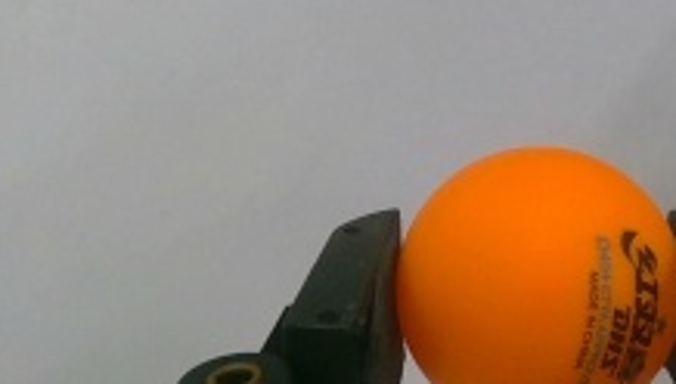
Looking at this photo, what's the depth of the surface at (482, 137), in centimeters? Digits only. 27.0
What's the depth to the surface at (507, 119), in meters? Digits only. 0.275
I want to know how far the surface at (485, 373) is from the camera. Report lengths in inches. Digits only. 3.1
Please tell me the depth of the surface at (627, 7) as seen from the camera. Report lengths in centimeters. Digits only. 31.4
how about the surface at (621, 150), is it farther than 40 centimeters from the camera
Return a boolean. false
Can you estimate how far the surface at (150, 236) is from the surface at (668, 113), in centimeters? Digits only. 21.5
